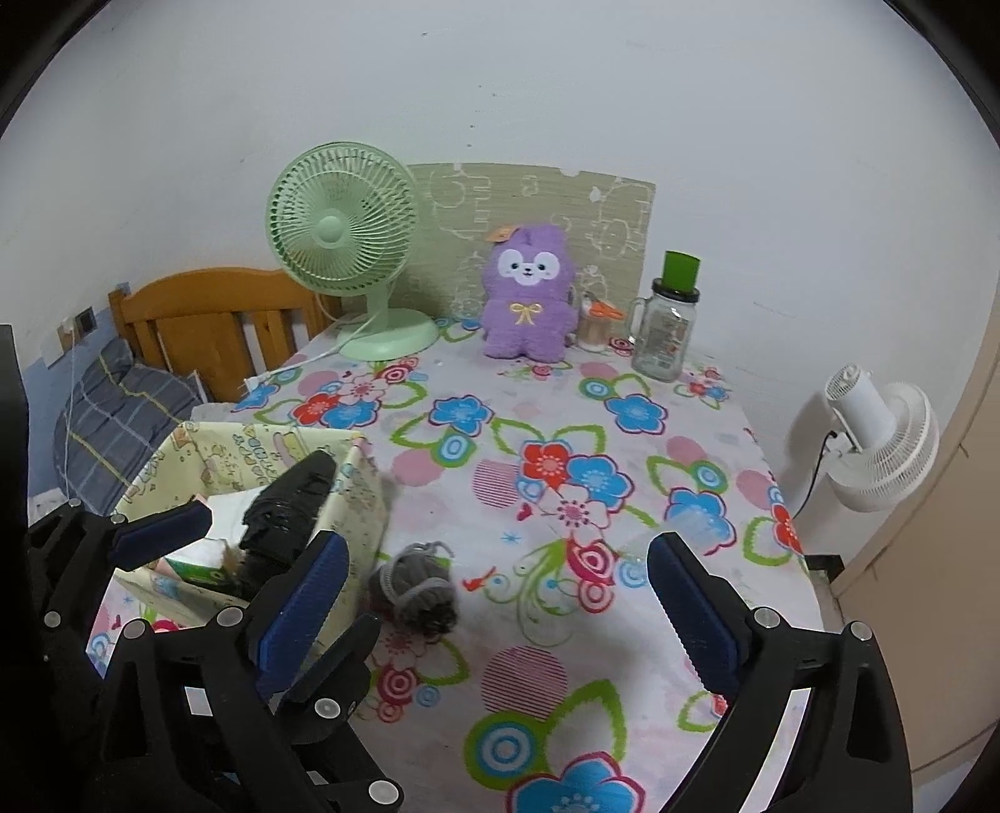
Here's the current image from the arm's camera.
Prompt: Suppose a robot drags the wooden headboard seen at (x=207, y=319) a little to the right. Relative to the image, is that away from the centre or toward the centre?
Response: toward the centre

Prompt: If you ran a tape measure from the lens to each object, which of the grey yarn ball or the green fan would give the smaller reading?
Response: the grey yarn ball

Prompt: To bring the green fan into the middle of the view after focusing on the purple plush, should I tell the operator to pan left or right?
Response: left

